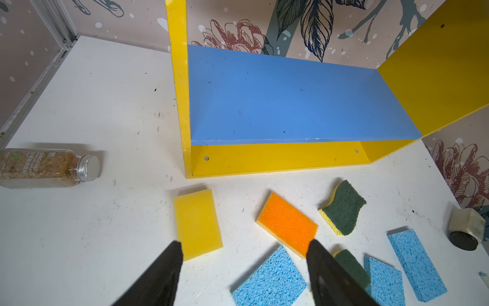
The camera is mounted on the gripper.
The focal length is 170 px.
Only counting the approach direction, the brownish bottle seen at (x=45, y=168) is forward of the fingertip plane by 0.16 m.
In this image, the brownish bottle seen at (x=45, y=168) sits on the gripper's left.
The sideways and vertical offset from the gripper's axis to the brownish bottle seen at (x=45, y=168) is 0.30 m to the left and 0.06 m down.
